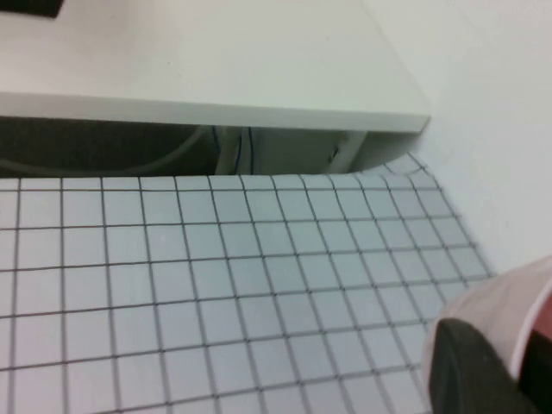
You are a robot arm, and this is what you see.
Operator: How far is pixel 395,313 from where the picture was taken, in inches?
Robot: 20.4 in
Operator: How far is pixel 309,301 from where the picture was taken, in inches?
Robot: 19.7 in
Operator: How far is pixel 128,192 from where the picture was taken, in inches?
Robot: 20.7 in
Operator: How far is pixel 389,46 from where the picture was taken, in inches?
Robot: 28.8 in
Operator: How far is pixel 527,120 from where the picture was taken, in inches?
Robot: 20.0 in
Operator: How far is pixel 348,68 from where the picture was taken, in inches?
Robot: 26.5 in
